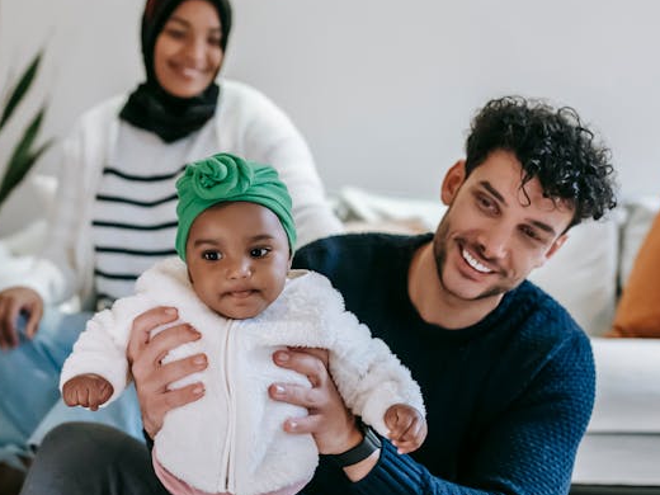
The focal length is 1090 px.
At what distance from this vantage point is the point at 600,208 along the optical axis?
4.78 feet

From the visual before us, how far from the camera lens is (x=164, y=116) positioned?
2452mm

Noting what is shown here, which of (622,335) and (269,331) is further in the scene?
(622,335)

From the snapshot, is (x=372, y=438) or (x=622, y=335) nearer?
(x=372, y=438)

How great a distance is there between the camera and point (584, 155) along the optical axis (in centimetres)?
143

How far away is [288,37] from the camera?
3587 millimetres

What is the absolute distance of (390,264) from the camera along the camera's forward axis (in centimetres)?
157

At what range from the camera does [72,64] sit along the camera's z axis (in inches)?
141

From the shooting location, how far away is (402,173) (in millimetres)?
3611

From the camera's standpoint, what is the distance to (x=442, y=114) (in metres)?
3.60

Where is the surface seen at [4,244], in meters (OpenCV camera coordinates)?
(-0.86, -0.01, 2.85)

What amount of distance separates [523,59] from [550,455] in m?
2.37

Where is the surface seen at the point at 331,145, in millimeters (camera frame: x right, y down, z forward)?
(6, -340, 3607)

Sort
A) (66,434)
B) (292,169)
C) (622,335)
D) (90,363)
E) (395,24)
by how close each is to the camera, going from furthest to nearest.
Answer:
1. (395,24)
2. (622,335)
3. (292,169)
4. (66,434)
5. (90,363)

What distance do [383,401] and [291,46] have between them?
255cm

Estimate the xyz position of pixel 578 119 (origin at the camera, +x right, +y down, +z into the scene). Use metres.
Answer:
(0.34, -0.17, 1.49)

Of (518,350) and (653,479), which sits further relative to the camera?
(653,479)

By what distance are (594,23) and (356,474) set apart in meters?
2.66

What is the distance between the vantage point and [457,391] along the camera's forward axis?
1501 mm

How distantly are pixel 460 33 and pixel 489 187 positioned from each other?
7.28 ft

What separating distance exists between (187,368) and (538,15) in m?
2.68

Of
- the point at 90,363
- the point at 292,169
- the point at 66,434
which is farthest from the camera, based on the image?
the point at 292,169

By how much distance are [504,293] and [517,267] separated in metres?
0.11
